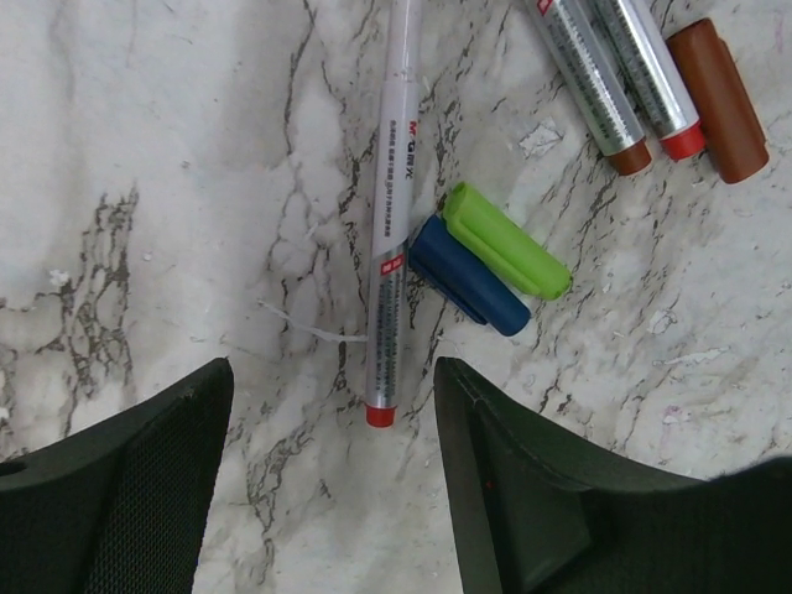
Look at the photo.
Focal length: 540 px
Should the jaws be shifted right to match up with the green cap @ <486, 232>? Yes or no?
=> Yes
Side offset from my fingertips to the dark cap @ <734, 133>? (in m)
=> 0.105 meters to the right
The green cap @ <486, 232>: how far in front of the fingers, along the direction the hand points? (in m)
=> About 0.026 meters
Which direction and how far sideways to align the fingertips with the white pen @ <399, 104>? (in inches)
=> 0.7 inches to the right
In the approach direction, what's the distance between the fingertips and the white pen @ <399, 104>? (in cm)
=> About 4.7 centimeters
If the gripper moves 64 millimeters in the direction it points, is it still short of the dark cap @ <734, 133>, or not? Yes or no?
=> No
